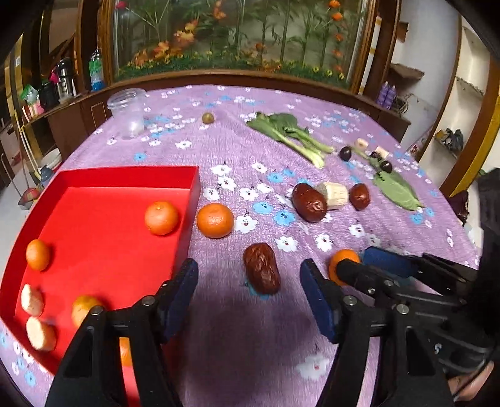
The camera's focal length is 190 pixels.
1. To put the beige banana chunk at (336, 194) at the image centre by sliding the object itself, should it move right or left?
left
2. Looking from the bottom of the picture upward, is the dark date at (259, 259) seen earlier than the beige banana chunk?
yes
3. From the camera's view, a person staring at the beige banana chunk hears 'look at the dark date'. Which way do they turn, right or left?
left
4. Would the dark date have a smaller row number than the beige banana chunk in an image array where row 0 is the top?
no
